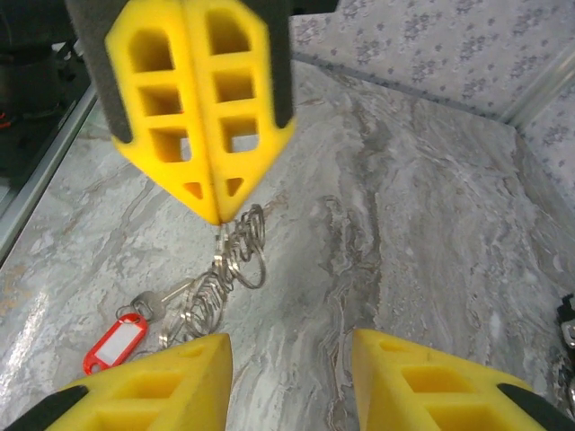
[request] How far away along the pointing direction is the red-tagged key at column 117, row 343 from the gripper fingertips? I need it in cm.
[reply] 11.4 centimetres
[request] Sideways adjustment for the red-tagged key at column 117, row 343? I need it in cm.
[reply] 12.1 centimetres left
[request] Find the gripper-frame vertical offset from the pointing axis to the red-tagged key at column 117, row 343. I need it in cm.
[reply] 11.3 centimetres down
